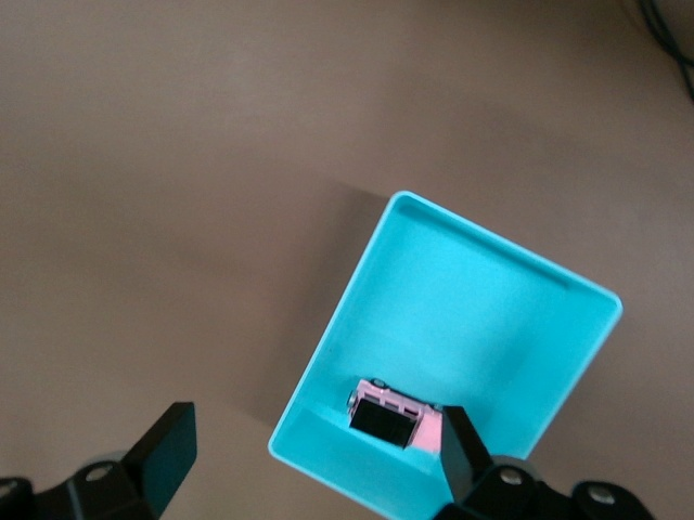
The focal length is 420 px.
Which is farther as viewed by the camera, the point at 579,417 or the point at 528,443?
the point at 579,417

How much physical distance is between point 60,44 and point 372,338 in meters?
0.523

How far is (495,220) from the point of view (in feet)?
1.534

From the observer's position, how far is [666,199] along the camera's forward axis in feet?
1.447

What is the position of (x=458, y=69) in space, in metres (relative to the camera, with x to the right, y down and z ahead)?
(0.117, -0.208, 0.452)

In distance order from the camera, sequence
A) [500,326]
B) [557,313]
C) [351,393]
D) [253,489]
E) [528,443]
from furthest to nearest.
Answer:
[253,489], [351,393], [500,326], [557,313], [528,443]

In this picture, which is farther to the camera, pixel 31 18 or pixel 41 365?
pixel 41 365

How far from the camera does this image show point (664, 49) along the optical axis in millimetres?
423

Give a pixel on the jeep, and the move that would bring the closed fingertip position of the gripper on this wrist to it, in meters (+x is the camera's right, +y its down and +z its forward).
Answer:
(396, 419), offset (0.064, 0.120, 0.312)

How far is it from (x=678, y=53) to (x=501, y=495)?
1.670ft

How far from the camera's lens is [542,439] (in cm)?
48.9

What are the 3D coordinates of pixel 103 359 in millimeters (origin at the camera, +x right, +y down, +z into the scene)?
(-330, 131, 558)

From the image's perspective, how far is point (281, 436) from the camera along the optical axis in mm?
457

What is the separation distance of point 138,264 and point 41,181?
0.549 ft

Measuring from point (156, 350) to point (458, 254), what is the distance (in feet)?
1.316

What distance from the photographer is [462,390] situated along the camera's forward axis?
1.606ft

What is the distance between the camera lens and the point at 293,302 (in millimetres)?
512

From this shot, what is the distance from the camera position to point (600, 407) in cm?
47.7

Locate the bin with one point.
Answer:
[325,358]
